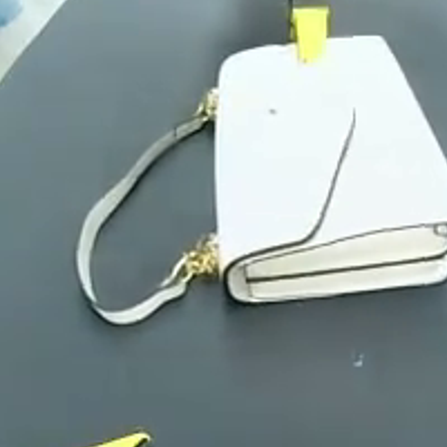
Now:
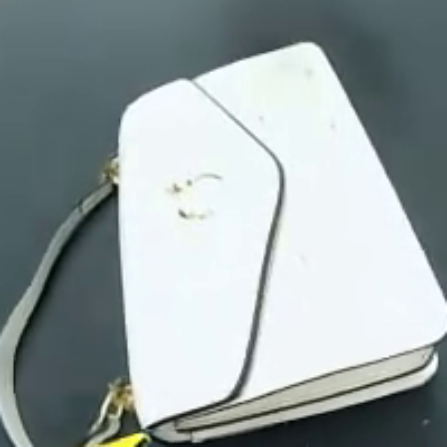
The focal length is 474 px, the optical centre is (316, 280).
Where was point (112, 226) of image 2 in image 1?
[198, 150]
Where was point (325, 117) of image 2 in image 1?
[390, 81]
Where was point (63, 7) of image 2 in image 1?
out of view
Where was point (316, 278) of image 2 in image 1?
[377, 173]
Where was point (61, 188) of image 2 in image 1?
[153, 119]
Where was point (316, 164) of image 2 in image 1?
[382, 107]
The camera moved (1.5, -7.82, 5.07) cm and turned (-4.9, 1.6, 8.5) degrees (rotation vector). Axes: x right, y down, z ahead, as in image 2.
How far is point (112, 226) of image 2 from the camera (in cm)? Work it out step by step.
In image 1: (198, 150)
Lens distortion: too large to triangulate
Depth ≈ 27.9 cm
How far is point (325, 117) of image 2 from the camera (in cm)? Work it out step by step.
In image 1: (390, 81)
Lens distortion: too large to triangulate
Depth ≈ 22.5 cm
